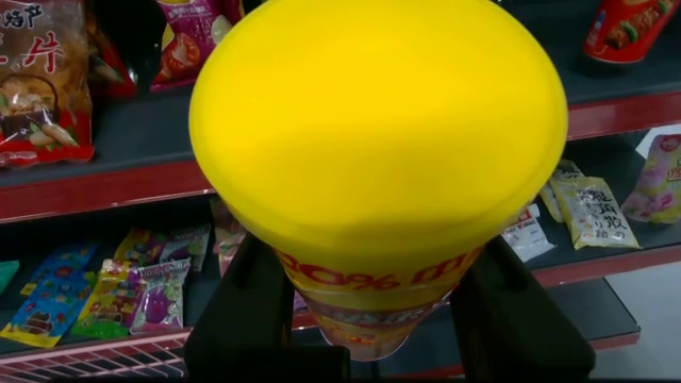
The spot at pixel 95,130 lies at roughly 430 millimetres from the camera.
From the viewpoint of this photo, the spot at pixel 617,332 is 992 millimetres away.
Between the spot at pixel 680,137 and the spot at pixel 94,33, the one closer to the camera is the spot at pixel 94,33.
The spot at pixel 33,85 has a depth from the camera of 381 millimetres.
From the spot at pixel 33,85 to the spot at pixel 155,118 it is 124 millimetres.
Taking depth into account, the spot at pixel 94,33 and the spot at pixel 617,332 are 1396 millimetres apart.
